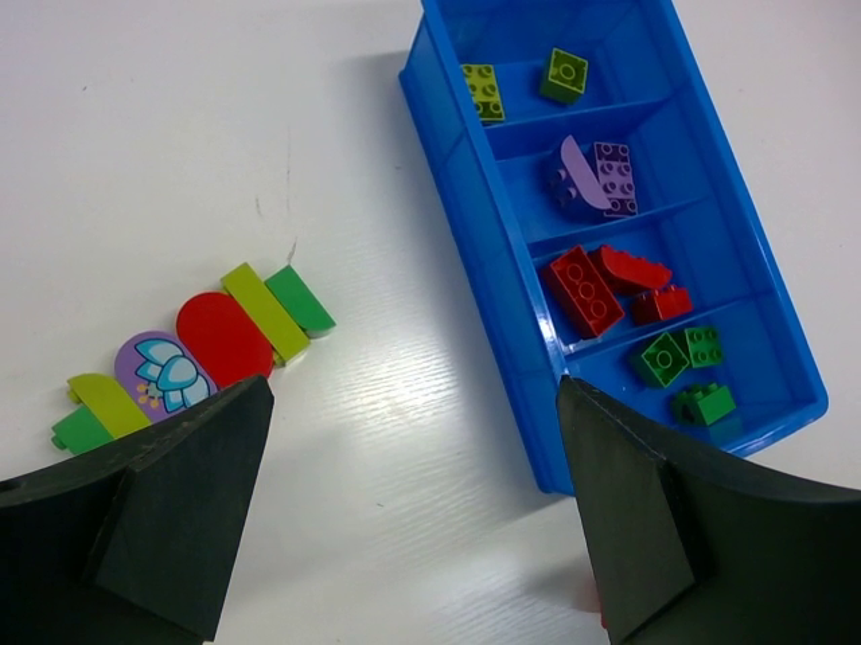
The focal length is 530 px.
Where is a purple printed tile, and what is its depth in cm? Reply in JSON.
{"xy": [156, 370], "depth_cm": 29.1}
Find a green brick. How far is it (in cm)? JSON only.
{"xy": [701, 403], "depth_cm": 39.0}
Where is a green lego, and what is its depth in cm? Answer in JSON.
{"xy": [563, 83], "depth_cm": 41.8}
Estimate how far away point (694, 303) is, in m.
0.433
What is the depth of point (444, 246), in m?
0.390
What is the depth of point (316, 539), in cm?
32.8
